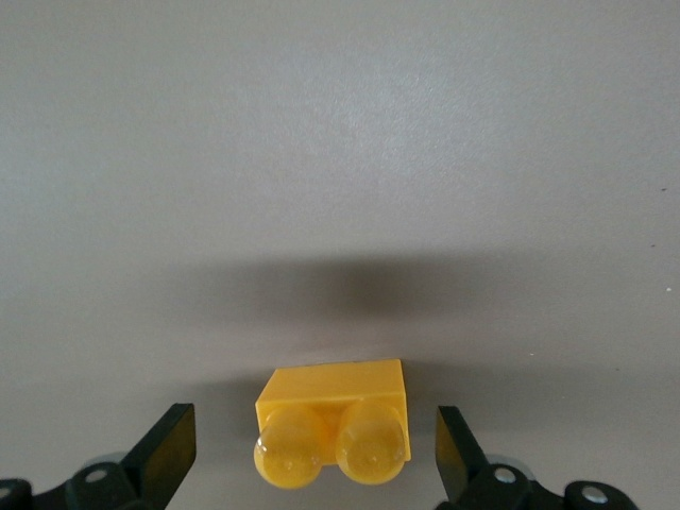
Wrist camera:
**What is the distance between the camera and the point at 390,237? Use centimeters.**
Around 19.2cm.

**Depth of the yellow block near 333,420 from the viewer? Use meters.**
I'd say 0.171m.

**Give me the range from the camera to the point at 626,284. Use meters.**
Its depth is about 0.189m.

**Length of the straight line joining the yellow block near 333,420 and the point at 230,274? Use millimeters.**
Straight line: 83mm.

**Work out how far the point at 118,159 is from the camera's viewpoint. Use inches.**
Estimated at 7.7in.

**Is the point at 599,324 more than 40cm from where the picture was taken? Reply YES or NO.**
NO

